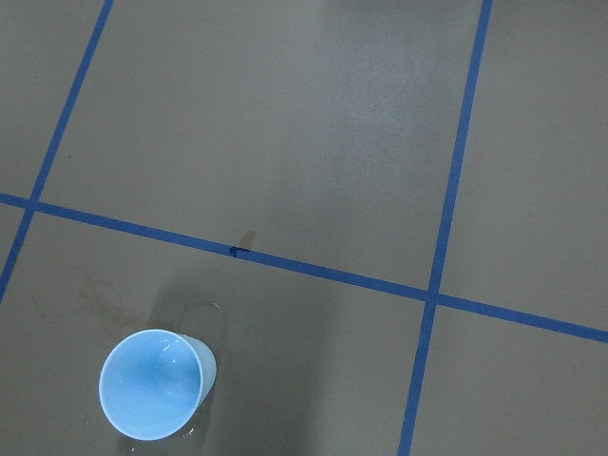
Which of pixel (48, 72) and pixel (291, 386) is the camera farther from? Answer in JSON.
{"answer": "pixel (48, 72)"}
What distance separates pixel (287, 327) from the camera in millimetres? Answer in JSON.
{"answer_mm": 402}
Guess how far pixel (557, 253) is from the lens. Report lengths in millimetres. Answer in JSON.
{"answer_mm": 404}
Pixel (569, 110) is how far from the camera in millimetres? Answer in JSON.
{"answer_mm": 430}
